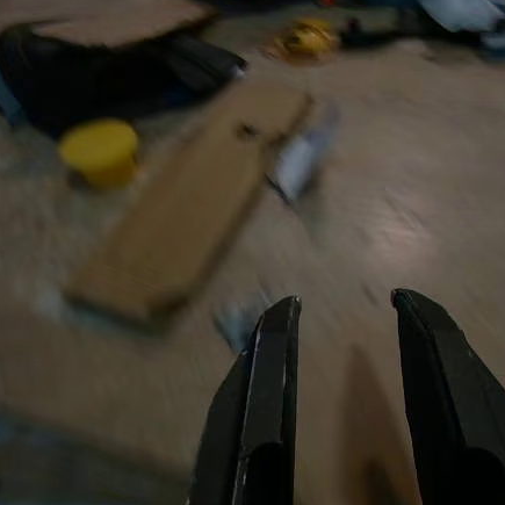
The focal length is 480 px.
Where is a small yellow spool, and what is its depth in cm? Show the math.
Location: (98, 148)
Opposite edges: (60, 153), (135, 153)
Span in pixels = 135 - 60 = 75 px
Physical span ≈ 3.0 cm
Distance = focal length × physical span / span in pixels = 480 × 3.0 / 75 = 19.2 cm
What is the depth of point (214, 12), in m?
0.338
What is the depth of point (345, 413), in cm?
13.4
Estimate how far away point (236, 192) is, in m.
0.196
